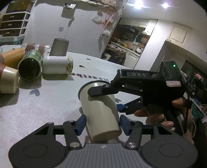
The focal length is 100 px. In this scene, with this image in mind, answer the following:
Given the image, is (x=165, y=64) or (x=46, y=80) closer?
(x=165, y=64)

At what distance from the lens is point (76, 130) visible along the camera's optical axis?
3.73 inches

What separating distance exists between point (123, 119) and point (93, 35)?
131.2 cm

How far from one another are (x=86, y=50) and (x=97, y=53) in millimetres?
173

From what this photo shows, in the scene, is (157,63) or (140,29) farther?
(140,29)

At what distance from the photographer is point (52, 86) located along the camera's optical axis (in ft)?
0.844

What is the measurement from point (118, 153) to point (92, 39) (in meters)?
1.365

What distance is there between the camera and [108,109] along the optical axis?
0.490ft

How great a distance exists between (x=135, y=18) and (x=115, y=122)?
3.313m

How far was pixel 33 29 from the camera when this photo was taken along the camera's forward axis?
2.435 feet

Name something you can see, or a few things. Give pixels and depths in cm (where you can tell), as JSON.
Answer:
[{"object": "green printed can", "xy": [31, 65], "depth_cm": 23.0}, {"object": "white cup", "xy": [56, 65], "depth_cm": 27.8}, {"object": "white table", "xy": [38, 107], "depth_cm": 17.9}, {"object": "cream cup", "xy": [102, 110], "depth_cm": 14.7}, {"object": "grey cup", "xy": [59, 47], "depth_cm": 30.5}, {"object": "brown-banded cup", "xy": [7, 81]}]

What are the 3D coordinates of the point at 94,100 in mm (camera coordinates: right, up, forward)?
(-15, -10, 157)

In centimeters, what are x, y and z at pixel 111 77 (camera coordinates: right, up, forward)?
(4.2, 8.4, 49.1)

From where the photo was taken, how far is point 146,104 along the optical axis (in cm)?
16.8

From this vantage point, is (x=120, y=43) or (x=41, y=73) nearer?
(x=41, y=73)

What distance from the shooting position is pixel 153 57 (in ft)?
5.705

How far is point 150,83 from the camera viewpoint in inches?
5.41

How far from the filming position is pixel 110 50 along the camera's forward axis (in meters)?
1.424
